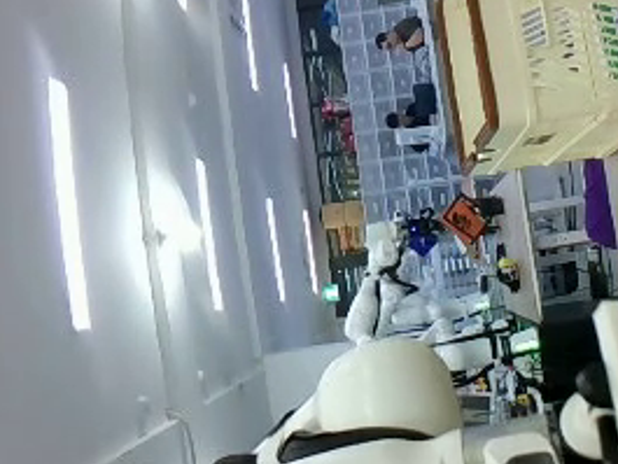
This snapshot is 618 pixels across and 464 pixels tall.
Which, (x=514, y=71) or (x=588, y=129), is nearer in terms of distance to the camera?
(x=514, y=71)

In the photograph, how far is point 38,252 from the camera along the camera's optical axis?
2.873m

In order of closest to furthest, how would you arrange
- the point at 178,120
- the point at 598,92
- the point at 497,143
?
the point at 598,92, the point at 497,143, the point at 178,120

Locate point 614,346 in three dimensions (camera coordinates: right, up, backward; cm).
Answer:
(14.1, -5.3, -37.0)

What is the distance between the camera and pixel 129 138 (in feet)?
12.595

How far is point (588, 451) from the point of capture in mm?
392

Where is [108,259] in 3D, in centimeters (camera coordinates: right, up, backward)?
(-83.1, -10.7, -341.4)

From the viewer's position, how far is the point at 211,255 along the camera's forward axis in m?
4.639

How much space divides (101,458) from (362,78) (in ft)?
11.032

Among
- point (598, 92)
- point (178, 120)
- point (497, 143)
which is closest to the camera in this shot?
point (598, 92)

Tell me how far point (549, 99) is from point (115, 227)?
296.8 centimetres

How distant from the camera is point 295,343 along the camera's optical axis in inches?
218.88

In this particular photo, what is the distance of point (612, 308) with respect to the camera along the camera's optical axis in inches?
15.03

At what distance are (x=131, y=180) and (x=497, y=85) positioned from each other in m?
3.176

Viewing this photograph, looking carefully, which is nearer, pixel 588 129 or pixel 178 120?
pixel 588 129

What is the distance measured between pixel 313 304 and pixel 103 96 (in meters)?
2.479

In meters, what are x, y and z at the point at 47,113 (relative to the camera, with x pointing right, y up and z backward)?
(-1.001, 0.458, -3.096)

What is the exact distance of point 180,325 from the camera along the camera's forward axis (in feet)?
13.298

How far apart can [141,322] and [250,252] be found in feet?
5.710

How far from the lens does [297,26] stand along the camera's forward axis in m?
5.765

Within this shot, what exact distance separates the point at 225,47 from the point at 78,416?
2927 millimetres

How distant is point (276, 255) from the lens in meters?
5.499

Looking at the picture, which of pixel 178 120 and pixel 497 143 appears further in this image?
pixel 178 120
